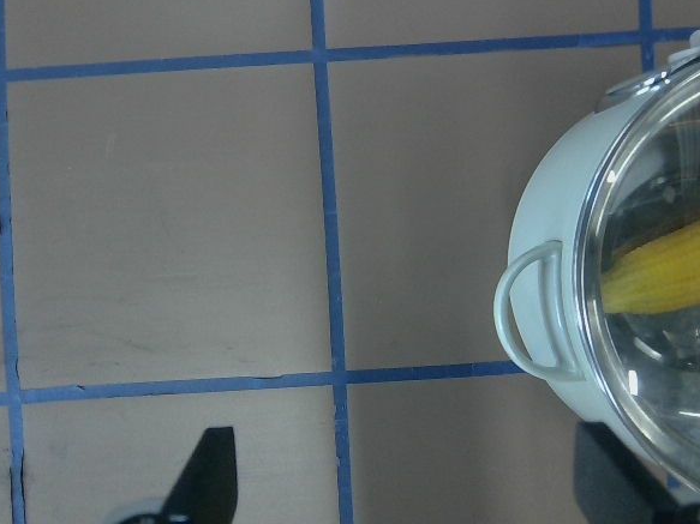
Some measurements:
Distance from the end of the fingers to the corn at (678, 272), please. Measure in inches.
around 9 inches
